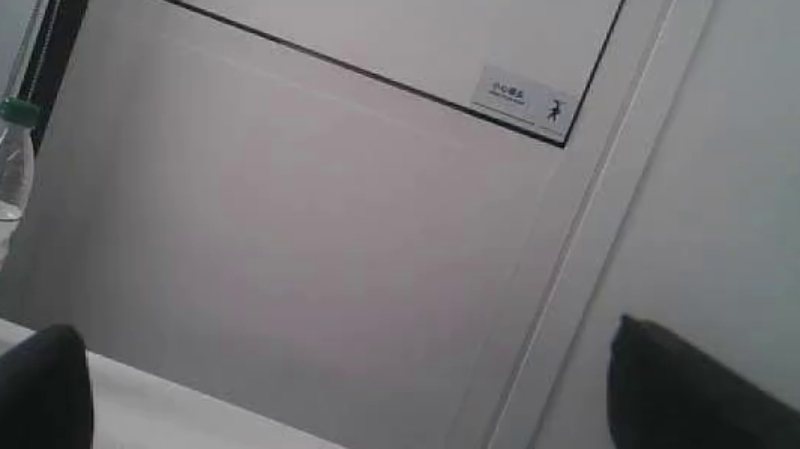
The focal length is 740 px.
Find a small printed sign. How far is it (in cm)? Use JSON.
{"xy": [527, 104], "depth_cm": 99.9}
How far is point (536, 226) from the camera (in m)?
1.01
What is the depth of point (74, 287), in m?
1.05
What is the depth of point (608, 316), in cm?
100.1
